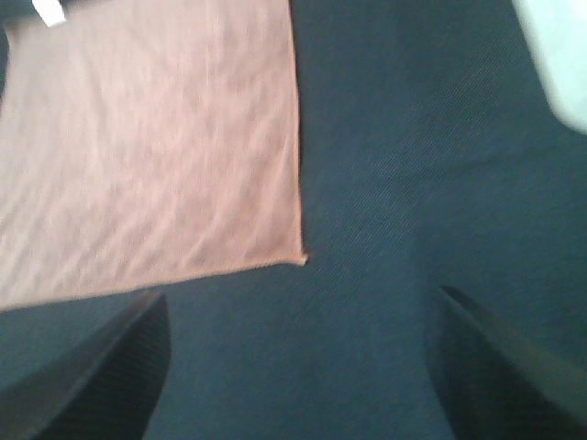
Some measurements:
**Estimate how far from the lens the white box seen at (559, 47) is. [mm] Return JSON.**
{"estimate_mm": 306}

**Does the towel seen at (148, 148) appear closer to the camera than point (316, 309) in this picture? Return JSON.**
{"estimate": false}

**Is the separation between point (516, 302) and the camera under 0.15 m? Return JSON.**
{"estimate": false}

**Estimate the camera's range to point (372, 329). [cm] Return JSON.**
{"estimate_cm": 29.1}

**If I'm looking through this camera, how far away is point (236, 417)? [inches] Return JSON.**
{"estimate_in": 11.8}

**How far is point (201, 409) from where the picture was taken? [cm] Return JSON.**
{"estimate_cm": 30.9}

